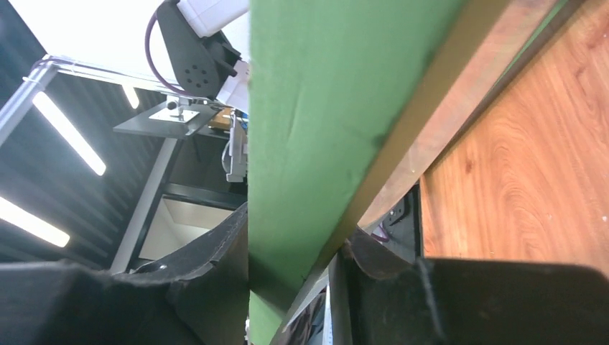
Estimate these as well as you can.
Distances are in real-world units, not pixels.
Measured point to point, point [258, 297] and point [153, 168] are 180.0 inches apart.
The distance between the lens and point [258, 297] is 4.6 inches.
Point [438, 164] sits 16.9 inches from the camera.
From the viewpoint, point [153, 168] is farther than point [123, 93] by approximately 31.0 inches.
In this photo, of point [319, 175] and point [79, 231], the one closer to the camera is point [319, 175].
